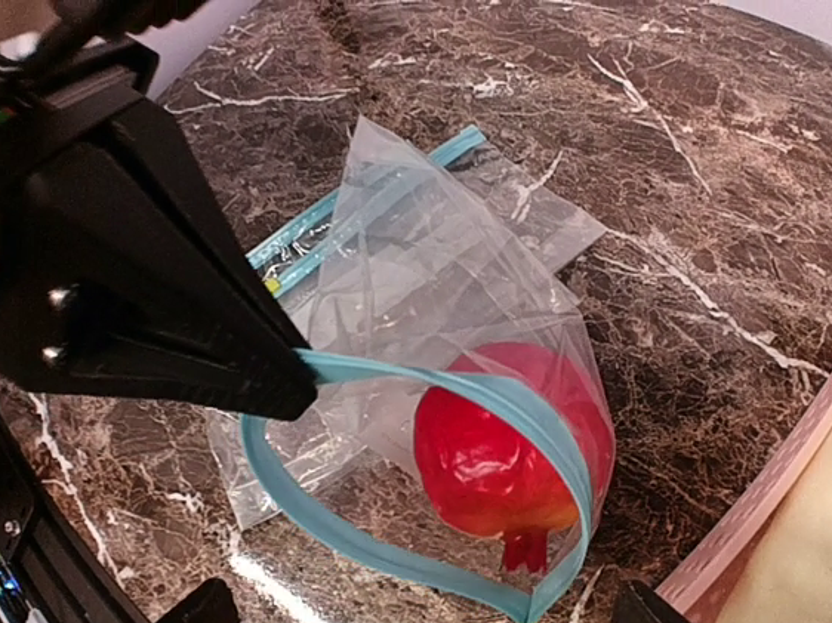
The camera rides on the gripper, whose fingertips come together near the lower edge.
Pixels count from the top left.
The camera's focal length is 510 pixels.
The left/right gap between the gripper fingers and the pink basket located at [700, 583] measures 4 inches to the right.
